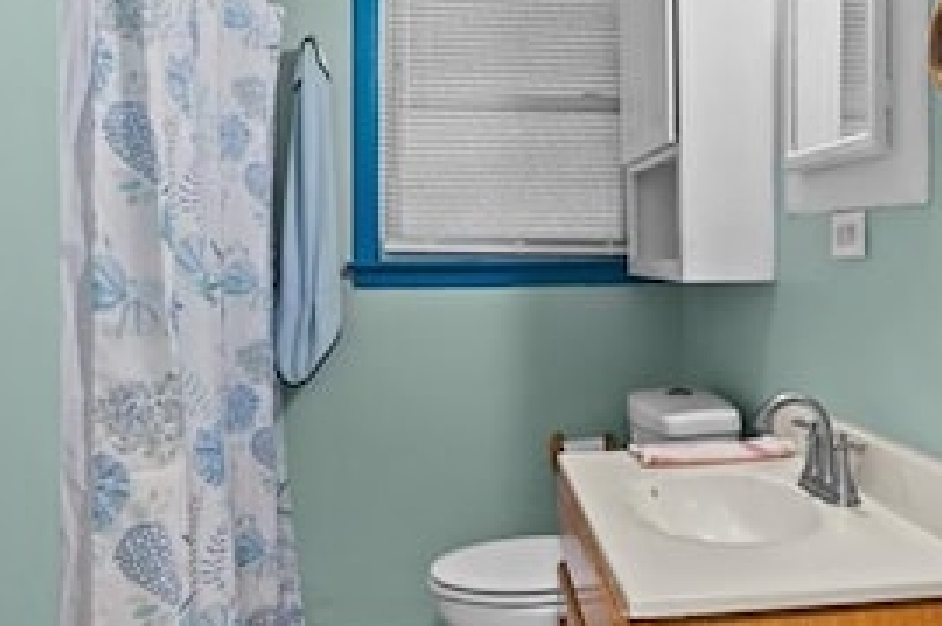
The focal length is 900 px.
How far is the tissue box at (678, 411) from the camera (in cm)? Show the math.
Edge pixels: (626, 417), (740, 410)
Physical span ~ 25.8 cm
Apparent span = sqrt((740 - 626)**2 + (417 - 410)**2) = 114 px
Distance from the camera = focal length * physical span / apparent span = 900 * 25.8 / 114 = 203.7 cm
